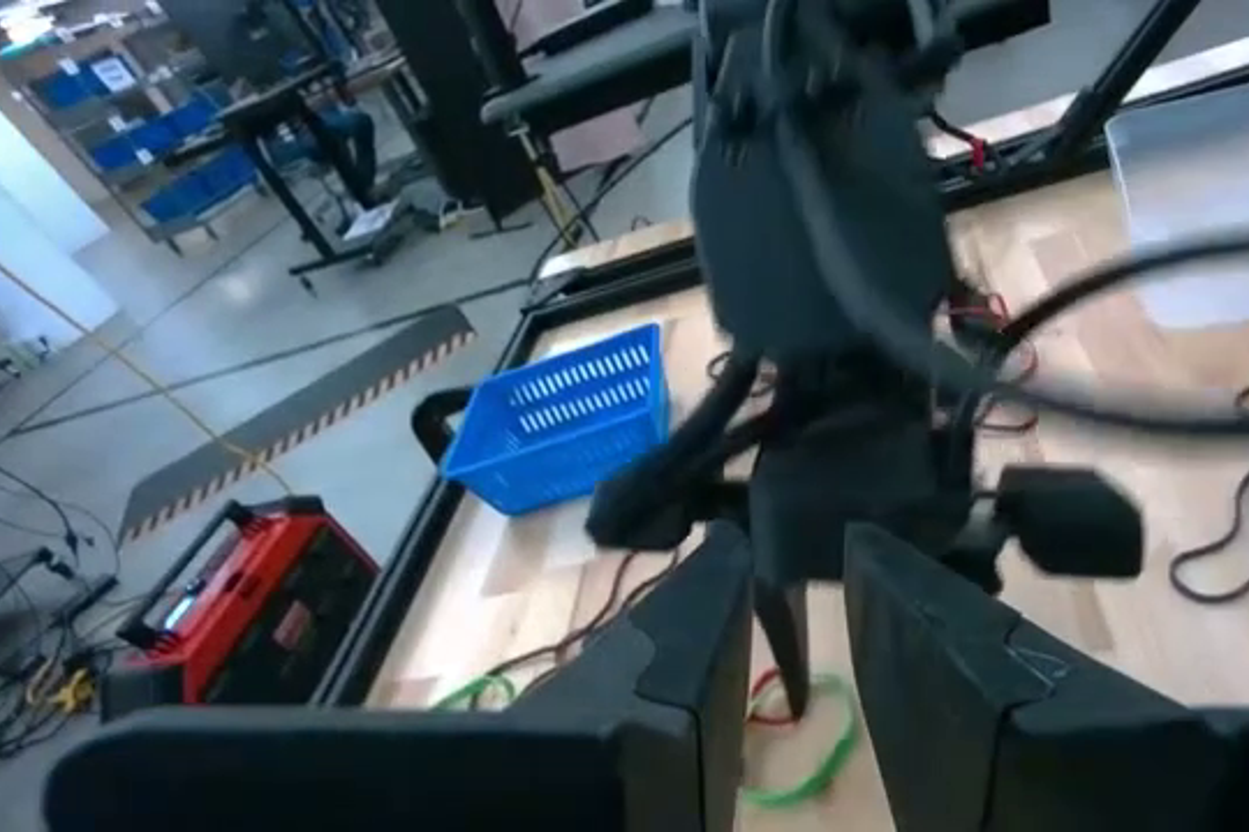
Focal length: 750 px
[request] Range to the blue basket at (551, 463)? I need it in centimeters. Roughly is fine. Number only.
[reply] 49
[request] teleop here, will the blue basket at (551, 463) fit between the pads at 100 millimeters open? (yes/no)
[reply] no
